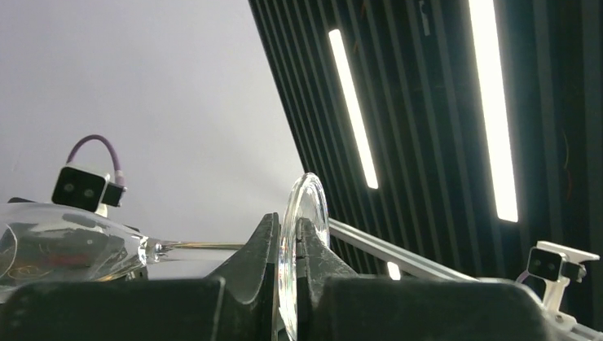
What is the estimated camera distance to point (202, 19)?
2.690 feet

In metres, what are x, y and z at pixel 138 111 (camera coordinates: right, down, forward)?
(-0.366, -0.133, 0.777)

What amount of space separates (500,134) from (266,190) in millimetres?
1188

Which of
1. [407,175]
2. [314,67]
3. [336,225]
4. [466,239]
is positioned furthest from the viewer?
[314,67]

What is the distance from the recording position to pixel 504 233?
179.9 centimetres

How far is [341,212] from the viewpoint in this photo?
3065mm

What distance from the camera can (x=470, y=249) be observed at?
2.09m

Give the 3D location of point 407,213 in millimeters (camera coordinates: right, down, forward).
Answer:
(721, 296, 2424)

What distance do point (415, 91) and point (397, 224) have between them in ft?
3.31

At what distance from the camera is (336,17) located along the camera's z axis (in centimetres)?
220.3

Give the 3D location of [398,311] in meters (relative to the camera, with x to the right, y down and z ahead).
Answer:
(0.009, 0.013, 0.032)

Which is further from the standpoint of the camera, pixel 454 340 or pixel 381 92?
pixel 381 92

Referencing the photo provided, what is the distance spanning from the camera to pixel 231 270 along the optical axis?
0.274ft

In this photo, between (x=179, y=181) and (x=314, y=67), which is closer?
(x=179, y=181)

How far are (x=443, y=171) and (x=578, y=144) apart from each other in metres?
0.66

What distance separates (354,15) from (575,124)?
1.24 metres

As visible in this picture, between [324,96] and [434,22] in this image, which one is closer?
[434,22]

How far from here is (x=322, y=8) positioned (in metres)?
2.27

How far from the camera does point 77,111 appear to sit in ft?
2.36

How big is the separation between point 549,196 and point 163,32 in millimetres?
1654

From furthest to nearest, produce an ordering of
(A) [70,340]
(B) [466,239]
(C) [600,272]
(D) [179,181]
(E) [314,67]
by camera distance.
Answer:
(E) [314,67], (B) [466,239], (C) [600,272], (D) [179,181], (A) [70,340]

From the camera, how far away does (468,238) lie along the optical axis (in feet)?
6.84

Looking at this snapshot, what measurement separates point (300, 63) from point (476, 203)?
1600mm
